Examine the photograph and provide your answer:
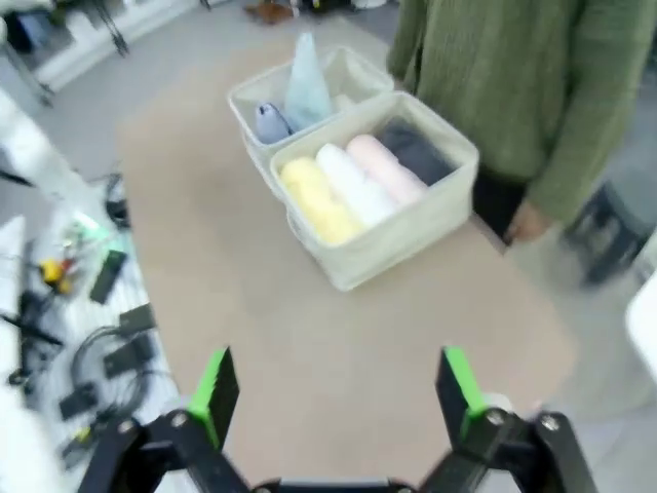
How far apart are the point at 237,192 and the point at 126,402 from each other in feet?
1.736

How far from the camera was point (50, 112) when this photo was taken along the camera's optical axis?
288.4 centimetres

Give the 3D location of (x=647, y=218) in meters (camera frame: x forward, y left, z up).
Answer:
(1.116, -1.265, 0.146)

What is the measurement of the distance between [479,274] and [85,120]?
10.924 ft

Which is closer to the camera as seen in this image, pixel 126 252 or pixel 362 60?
pixel 362 60

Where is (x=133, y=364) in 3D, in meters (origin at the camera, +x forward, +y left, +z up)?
(0.736, 0.450, -0.248)

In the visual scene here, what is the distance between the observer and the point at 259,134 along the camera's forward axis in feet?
2.003

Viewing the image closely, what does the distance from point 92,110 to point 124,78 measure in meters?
0.434

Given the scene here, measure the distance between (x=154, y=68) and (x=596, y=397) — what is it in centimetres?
384.0

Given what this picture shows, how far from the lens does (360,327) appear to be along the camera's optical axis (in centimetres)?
58.3

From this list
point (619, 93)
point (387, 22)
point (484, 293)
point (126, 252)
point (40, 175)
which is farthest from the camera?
point (387, 22)

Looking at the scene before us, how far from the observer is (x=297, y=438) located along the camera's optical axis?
20.02 inches

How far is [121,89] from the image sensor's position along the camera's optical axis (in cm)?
269.7

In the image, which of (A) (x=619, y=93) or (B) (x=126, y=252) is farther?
(B) (x=126, y=252)

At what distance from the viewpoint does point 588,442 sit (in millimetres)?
1137

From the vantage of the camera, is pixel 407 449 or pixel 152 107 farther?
pixel 152 107

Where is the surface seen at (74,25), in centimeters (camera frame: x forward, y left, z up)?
(269.9, 273.1, 241.8)

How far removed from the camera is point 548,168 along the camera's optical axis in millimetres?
515

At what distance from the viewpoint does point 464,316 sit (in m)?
0.566

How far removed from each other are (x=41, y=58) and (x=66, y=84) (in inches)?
18.85

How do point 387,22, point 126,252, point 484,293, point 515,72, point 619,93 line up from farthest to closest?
point 387,22, point 126,252, point 484,293, point 515,72, point 619,93

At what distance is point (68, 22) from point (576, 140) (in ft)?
14.561

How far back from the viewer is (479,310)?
56.7 centimetres
